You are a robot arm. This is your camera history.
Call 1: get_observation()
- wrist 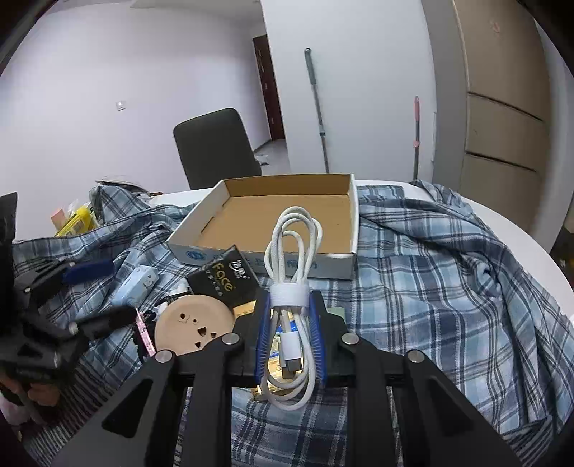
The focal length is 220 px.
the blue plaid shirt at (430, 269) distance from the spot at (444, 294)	4 centimeters
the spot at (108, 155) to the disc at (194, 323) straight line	183 centimeters
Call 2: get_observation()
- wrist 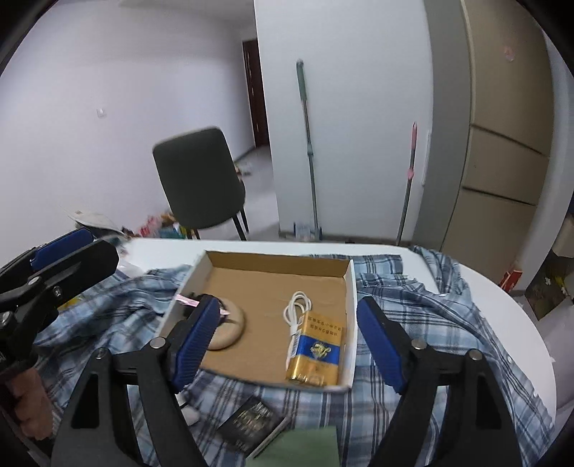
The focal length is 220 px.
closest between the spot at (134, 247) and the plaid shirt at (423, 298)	the plaid shirt at (423, 298)
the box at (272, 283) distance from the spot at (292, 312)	8 centimeters
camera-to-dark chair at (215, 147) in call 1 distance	100 centimeters
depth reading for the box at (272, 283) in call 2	34 centimeters
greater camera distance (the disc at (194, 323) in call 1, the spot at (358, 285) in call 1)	the spot at (358, 285) in call 1
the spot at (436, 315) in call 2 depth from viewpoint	22 centimeters
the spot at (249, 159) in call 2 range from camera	344 centimeters
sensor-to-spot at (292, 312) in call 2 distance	28 centimeters
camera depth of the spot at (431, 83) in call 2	76 centimeters
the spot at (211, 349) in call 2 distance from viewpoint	26 centimeters
